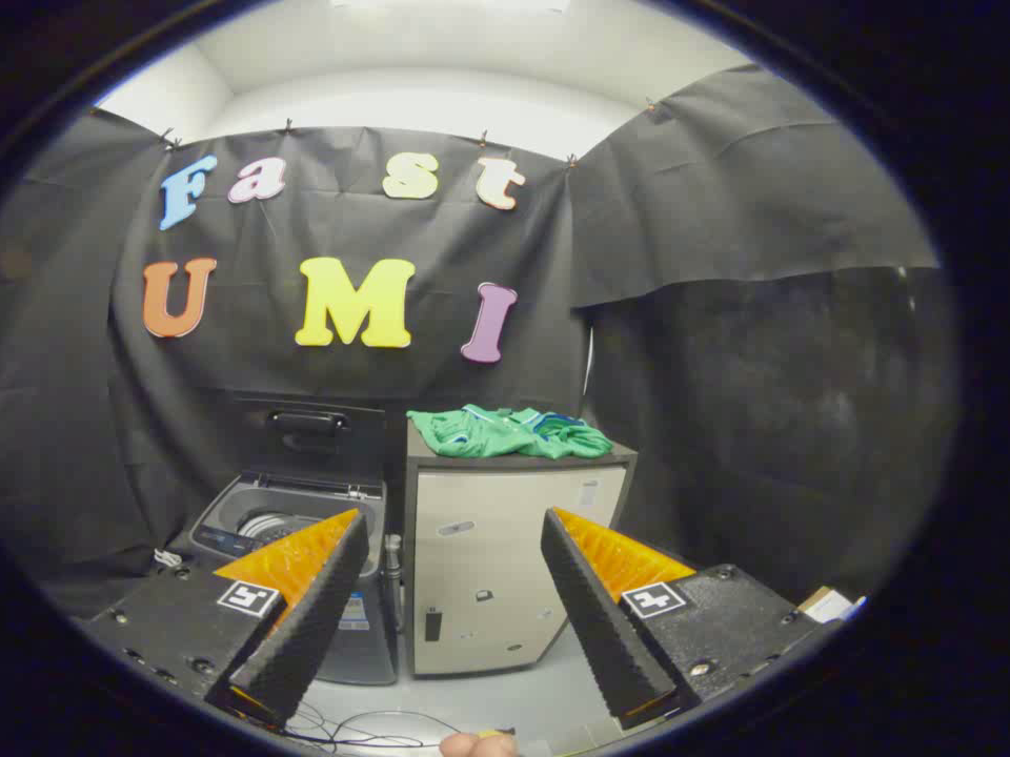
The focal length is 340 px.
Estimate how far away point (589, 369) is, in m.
1.104
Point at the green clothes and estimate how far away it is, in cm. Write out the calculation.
Location: (517, 430)
Endpoints: (416, 430), (601, 434)
Apparent size = √((601 - 416)² + (434 - 430)²) = 185 px
Physical size ≈ 32.8 cm
Depth = focal length × physical size / apparent size = 340 × 32.8 / 185 = 60.3 cm
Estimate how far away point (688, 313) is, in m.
0.691
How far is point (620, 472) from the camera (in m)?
0.512
